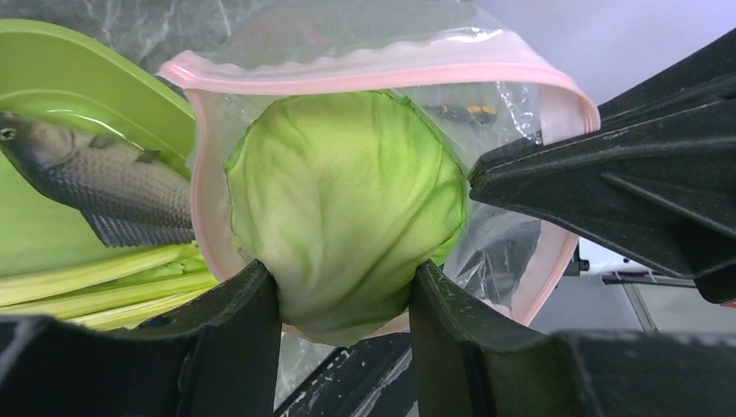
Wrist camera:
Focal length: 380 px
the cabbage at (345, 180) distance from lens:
110 mm
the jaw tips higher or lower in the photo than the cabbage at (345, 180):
lower
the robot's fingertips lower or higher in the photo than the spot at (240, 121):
lower
